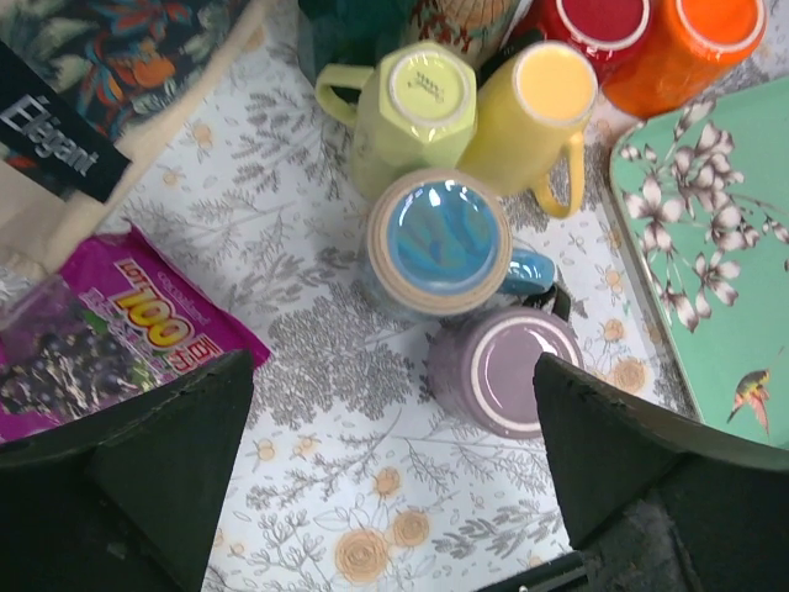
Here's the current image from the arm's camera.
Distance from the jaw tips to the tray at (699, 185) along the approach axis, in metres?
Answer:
0.264 meters
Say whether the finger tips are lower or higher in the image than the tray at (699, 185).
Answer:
lower
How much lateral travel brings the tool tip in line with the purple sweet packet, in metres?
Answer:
left: 0.161 meters
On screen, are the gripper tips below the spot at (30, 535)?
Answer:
no
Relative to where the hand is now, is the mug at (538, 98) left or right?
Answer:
right
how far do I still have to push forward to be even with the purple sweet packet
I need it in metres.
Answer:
0.085 meters
